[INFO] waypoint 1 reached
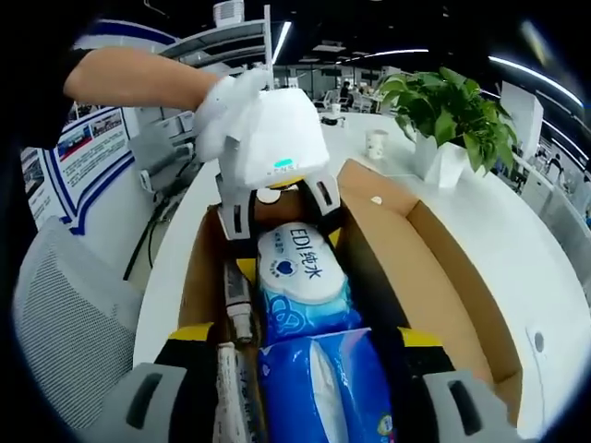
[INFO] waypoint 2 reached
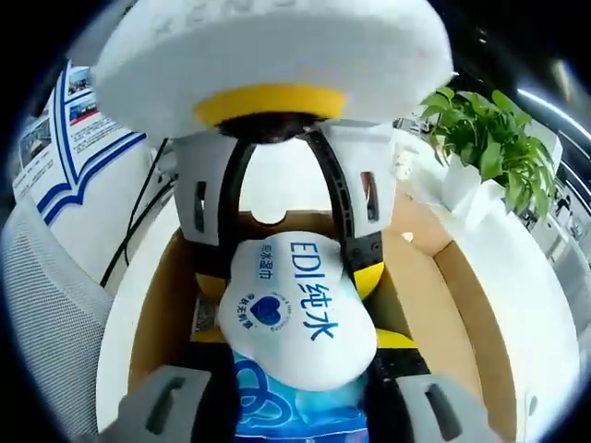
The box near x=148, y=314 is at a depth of eight centimetres.
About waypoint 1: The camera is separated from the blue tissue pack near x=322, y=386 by ten centimetres.
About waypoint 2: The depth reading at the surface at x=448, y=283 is nineteen centimetres.
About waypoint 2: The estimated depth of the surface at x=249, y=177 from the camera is thirty-nine centimetres.
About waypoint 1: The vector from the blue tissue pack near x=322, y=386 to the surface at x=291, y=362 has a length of three centimetres.
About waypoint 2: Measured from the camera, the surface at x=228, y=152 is seven centimetres away.
